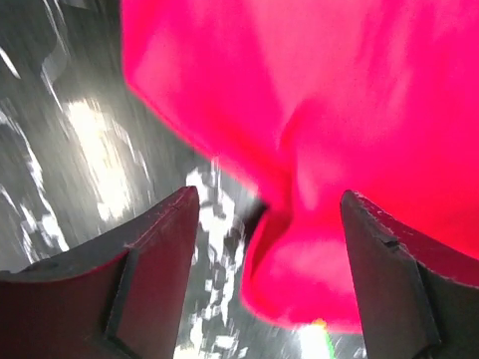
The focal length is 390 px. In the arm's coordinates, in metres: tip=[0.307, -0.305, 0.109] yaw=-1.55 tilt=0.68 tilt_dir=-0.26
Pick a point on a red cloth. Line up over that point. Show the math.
Red cloth: pixel (365, 52)
Where the gripper would land: (242, 157)
Error right in the picture ≈ 0.067 m
Error up in the picture ≈ 0.059 m
Picture right, in the arm's axes = (cos(yaw), sin(yaw)) = (cos(-1.55), sin(-1.55)) = (0.021, -1.000)
Picture up, in the arm's axes = (-sin(yaw), cos(yaw)) = (1.000, 0.021)
Move = error right × picture right + error up × picture up = 0.067 × (0.021, -1.000) + 0.059 × (1.000, 0.021) = (0.060, -0.066) m
New position = tip + move = (0.307, -0.305) + (0.060, -0.066) = (0.367, -0.371) m
Length of the move = √(0.060² + (-0.066)²) = 0.089 m
Lined up already (within 0.02 m)? 0.089 ≥ 0.02, so no
